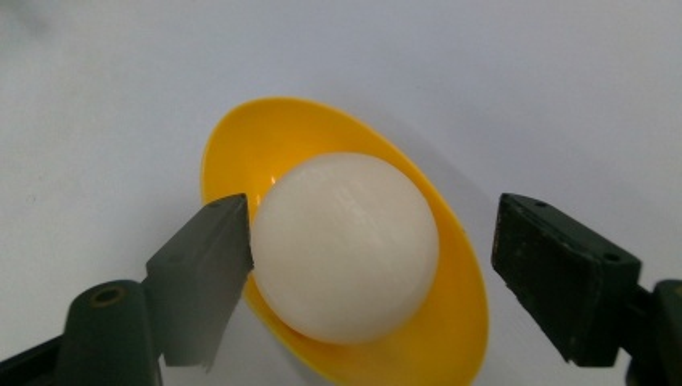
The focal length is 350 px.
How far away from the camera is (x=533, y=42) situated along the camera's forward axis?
21.0 cm

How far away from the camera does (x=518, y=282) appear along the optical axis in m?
0.086

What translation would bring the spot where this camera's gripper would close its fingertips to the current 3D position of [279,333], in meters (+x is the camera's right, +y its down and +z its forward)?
(-0.029, 0.039, 0.001)

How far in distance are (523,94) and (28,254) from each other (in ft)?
0.946

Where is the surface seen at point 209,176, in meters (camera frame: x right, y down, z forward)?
(-0.051, -0.006, 0.137)

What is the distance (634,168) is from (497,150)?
70 millimetres

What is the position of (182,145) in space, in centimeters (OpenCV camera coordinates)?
(-9.2, -2.7, 20.3)

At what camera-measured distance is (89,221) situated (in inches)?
7.55

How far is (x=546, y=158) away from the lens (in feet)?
0.611

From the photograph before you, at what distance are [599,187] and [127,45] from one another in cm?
29.4

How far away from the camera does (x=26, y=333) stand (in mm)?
175

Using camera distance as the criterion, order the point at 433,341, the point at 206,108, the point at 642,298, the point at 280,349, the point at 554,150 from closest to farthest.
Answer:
the point at 642,298 < the point at 433,341 < the point at 280,349 < the point at 554,150 < the point at 206,108

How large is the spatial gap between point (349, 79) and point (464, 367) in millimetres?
162

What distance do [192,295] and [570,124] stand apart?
20.7 centimetres

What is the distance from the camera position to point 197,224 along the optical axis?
8.0cm

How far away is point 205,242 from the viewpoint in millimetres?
72

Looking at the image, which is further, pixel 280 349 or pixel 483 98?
pixel 483 98

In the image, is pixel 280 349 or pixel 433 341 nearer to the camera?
pixel 433 341

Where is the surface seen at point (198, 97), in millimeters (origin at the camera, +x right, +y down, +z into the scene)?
(-87, -58, 213)

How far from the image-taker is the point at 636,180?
17.9cm

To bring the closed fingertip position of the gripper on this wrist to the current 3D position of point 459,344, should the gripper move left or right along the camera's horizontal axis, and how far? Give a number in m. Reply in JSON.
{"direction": "right", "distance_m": 0.031}

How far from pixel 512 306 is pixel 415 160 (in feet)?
0.283

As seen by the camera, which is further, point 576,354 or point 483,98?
point 483,98

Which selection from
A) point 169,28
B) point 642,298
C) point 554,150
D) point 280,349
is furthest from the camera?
point 169,28

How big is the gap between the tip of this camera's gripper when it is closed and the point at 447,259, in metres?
0.036

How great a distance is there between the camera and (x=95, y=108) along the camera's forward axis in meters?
0.215

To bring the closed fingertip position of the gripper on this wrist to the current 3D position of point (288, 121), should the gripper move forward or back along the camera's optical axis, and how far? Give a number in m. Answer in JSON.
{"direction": "forward", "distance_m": 0.036}
